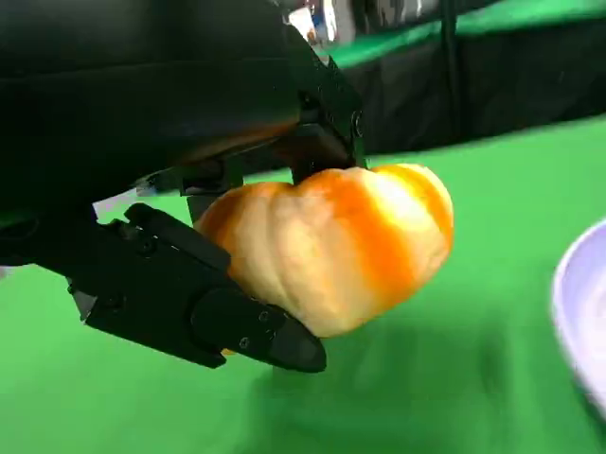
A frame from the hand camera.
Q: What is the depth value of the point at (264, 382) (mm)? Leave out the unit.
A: 182
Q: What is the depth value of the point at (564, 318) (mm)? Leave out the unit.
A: 128
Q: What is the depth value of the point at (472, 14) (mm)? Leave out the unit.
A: 712
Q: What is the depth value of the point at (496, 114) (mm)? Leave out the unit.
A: 631
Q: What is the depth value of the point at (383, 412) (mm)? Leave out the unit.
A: 147
